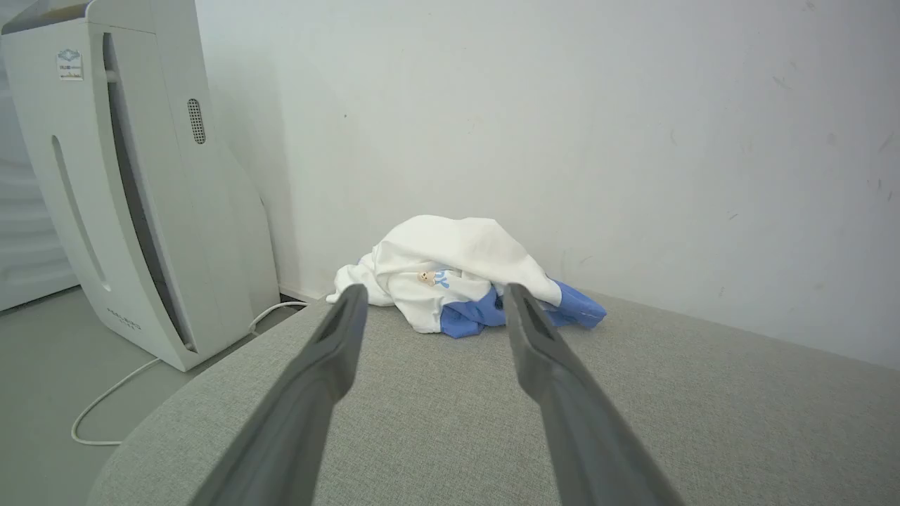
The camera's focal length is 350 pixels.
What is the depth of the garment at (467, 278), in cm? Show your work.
True span ≈ 13.7 cm
Endpoints: (464, 336), (471, 218)
Span in the image = √((471 - 464)² + (336 - 218)²) = 118 px
Distance from the camera = focal length × true span / span in the image = 350 × 13.7 / 118 = 40.6 cm
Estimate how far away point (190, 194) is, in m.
0.711
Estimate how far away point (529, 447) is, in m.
0.256
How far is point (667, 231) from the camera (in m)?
0.594
